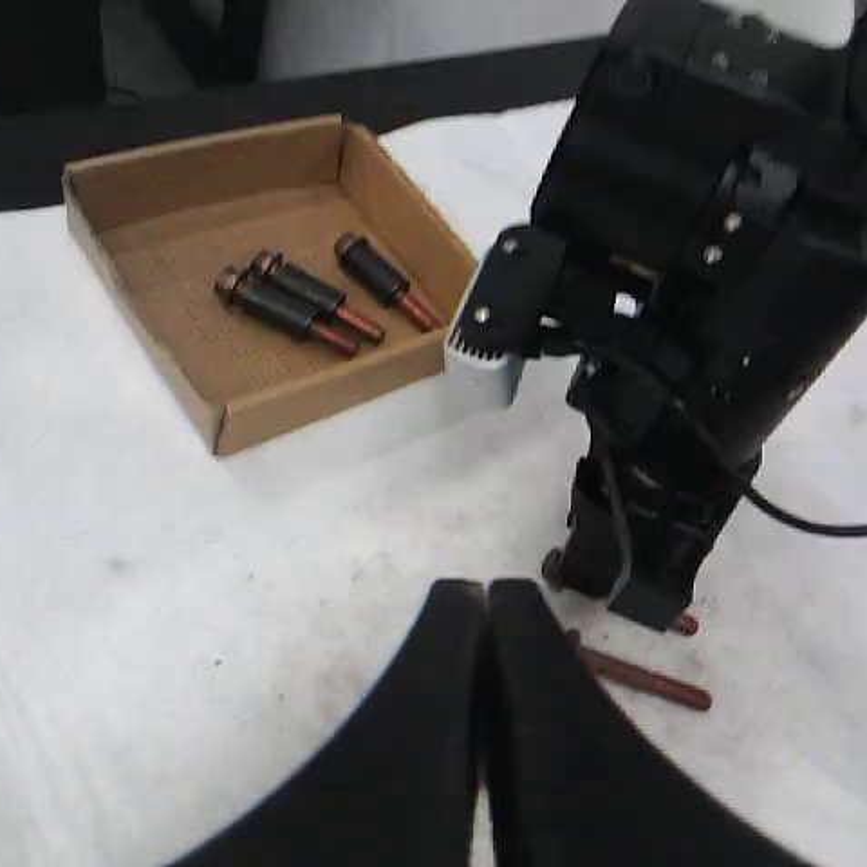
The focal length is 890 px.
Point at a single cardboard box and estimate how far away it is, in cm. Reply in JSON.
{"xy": [322, 407], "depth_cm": 40.6}
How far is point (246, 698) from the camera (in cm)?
33.3
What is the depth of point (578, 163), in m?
0.260
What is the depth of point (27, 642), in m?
0.323
